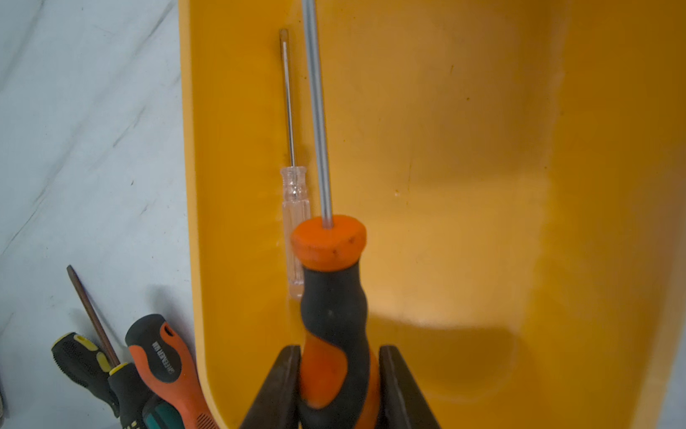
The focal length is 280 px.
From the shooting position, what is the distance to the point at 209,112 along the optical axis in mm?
112

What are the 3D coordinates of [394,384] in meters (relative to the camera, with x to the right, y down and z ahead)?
(0.014, 0.042, 0.077)

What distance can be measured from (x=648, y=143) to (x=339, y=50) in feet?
0.428

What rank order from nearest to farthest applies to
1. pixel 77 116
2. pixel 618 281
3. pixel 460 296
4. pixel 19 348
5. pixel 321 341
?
pixel 321 341 → pixel 618 281 → pixel 460 296 → pixel 77 116 → pixel 19 348

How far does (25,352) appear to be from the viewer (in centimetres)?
30.1

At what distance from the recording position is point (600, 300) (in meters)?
0.113

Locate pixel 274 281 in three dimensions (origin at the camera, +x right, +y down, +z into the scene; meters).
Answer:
(-0.039, 0.035, 0.162)

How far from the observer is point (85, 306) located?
249 millimetres

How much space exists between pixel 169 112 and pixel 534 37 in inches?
8.55

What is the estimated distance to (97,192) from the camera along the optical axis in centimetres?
22.6

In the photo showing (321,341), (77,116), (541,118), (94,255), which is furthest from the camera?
(94,255)

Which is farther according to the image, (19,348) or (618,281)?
(19,348)

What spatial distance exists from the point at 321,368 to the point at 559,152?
0.131 m

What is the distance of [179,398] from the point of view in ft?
0.684

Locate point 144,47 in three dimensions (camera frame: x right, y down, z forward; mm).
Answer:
(-137, -108, 188)

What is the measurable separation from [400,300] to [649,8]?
14.6cm

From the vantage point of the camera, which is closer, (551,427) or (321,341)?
(321,341)

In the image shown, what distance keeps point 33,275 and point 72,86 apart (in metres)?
0.182

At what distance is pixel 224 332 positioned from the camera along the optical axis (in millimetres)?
130

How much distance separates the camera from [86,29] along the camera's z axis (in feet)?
0.658

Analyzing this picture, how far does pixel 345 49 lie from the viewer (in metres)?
0.146

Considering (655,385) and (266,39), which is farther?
(266,39)

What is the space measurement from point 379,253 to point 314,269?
0.094 m
